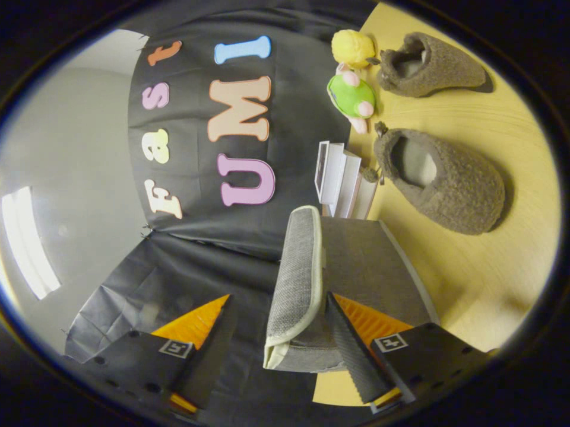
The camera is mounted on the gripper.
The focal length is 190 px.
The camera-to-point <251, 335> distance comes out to twenty-seven inches.
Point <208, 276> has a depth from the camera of thirty-eight inches.
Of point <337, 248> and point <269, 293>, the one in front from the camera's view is point <337, 248>.
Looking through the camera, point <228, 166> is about thirty-seven inches away.
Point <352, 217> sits eighteen inches from the camera.
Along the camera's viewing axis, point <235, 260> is forty-three inches out.
